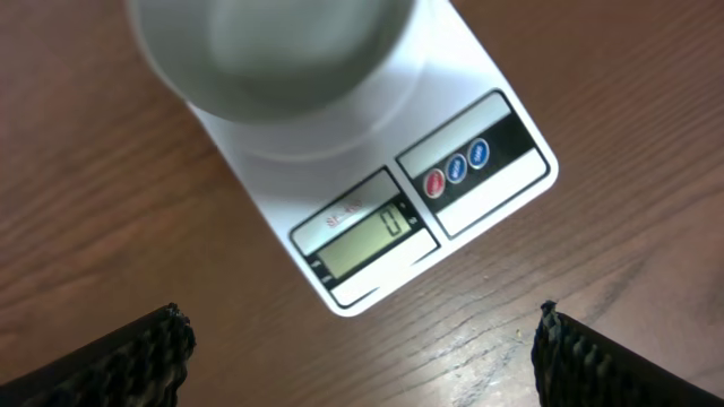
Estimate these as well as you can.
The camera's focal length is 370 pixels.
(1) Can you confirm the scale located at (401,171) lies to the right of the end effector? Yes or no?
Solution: yes
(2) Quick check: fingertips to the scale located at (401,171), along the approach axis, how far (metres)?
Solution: about 0.117 metres
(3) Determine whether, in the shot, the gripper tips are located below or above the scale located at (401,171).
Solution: below
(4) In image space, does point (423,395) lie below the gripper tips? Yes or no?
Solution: yes
